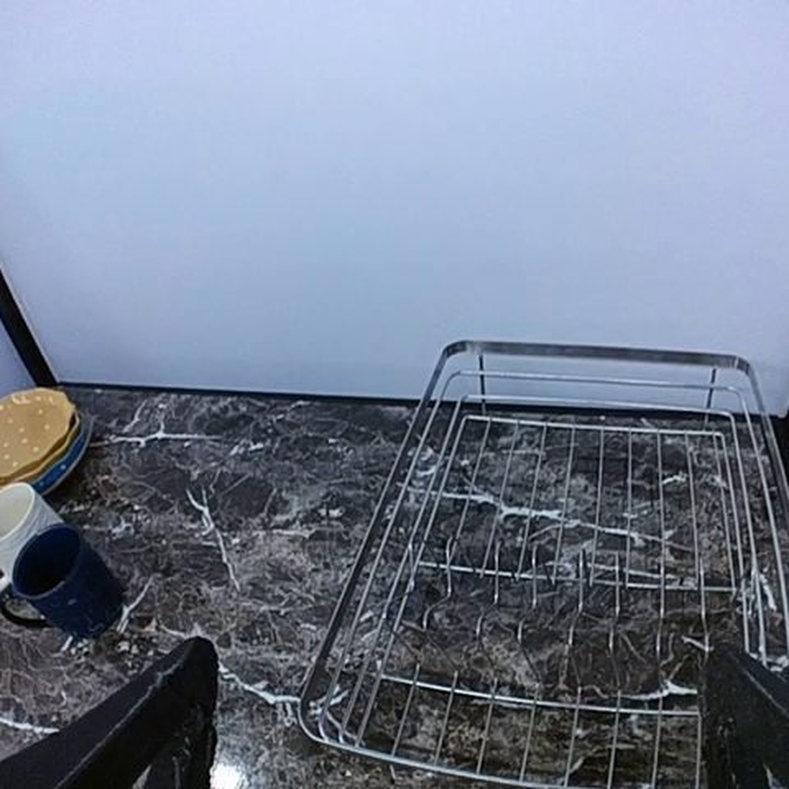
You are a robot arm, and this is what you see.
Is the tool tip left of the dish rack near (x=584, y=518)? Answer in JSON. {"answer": true}
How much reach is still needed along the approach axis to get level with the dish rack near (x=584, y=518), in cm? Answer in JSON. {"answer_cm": 35.5}
